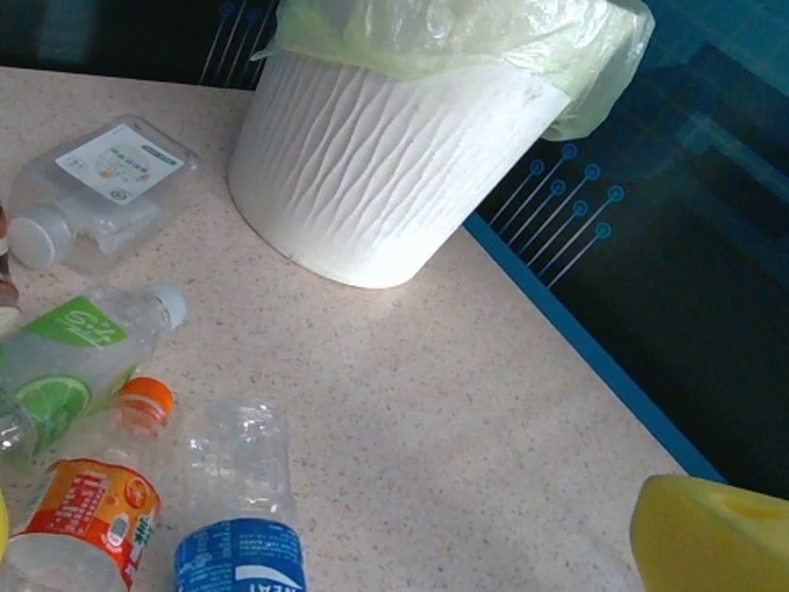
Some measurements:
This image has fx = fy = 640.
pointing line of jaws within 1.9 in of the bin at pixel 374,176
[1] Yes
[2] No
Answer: 2
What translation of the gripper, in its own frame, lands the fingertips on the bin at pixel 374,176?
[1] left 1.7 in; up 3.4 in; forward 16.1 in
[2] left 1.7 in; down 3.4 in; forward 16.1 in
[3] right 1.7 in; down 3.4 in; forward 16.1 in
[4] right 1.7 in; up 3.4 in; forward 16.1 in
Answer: 3
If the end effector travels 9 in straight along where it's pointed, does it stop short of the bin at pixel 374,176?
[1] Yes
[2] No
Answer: 1
